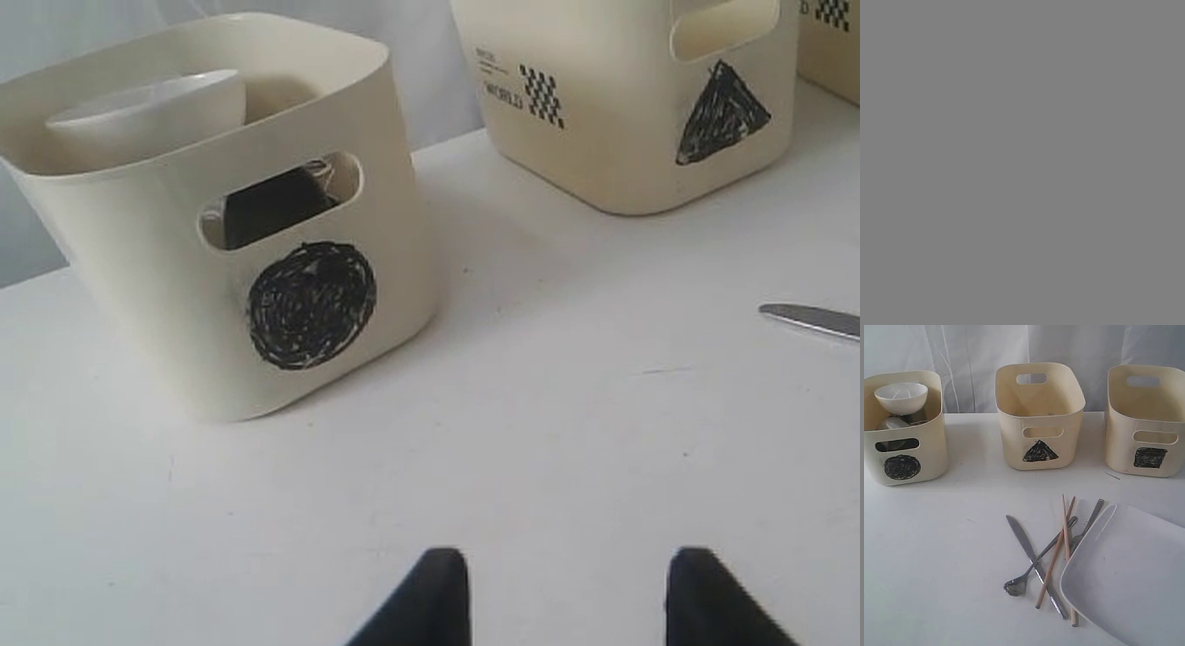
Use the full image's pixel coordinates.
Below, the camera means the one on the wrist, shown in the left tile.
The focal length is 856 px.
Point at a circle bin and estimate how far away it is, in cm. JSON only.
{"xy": [229, 289], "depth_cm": 38.6}
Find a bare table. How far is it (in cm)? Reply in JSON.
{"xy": [576, 421], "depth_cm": 39.7}
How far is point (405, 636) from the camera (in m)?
0.100
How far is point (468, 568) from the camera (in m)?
0.334
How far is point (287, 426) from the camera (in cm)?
43.1
